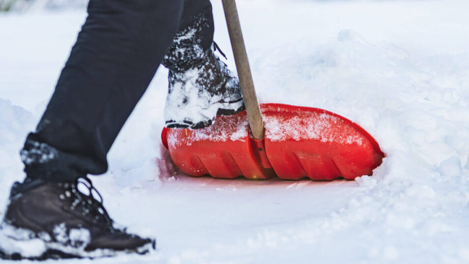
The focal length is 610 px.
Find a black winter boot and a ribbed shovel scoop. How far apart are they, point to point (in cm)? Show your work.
Black winter boot: at (202, 93), depth ~ 127.2 cm
Ribbed shovel scoop: at (277, 148), depth ~ 132.1 cm
Difference in the image plane ~ 19.2 cm
Depth difference = 132.1 - 127.2 = 4.9 cm
Straight-line distance = sqrt(difference in the image plane**2 + depth difference**2) = sqrt(19.2**2 + 4.9**2) = 19.8 cm
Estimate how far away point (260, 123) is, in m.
1.315
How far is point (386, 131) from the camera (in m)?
1.315
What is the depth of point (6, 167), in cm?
132.0
